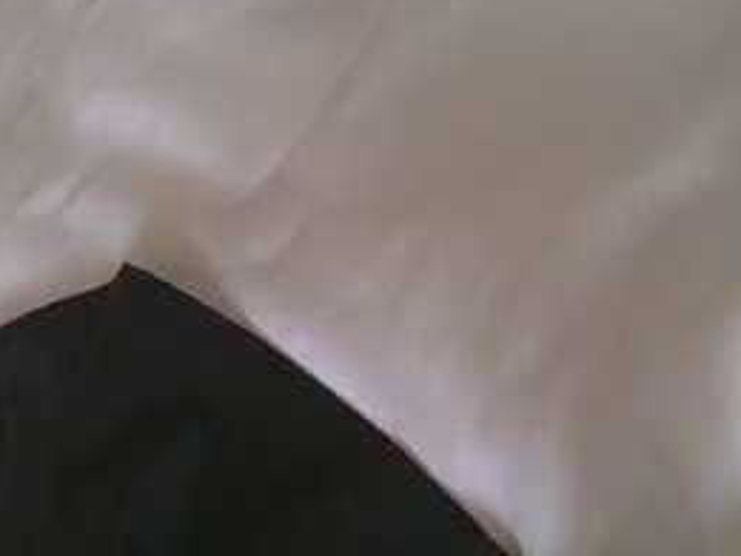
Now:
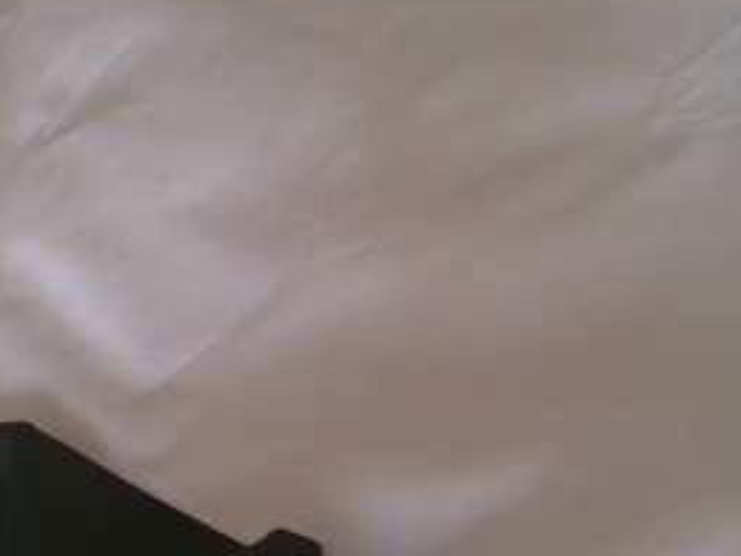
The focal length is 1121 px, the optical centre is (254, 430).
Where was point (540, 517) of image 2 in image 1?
[722, 170]
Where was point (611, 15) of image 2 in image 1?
out of view
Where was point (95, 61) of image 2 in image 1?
out of view
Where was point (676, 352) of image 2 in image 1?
out of view
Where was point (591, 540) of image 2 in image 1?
out of view
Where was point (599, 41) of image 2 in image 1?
out of view
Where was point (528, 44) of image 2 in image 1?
out of view
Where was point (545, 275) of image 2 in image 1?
out of view
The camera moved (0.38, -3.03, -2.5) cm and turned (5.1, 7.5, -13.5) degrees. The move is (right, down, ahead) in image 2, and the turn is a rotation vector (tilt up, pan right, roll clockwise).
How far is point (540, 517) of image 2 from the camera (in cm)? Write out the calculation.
In image 1: (722, 170)
Lens distortion: small
Without the rotation = (722, 170) rotated by (-5.1, -7.5, 13.5) degrees = (587, 374)
Disparity in y = 374 - 517 = -143 px
Pixels from centre = 374 - 430 = -56 px
Depth = (focal length * move down - pixels from centre * move ahead) / disparity = (1121 * (-3.03) - (-56) * (-2.5)) / (-143) = (-3396.63 - 140) / (-143) = -3536.63 / (-143) = 24.7 cm
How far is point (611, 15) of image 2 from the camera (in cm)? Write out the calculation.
In image 1: out of view, so can't triangulate
Depth by eye ~ 34.6 cm
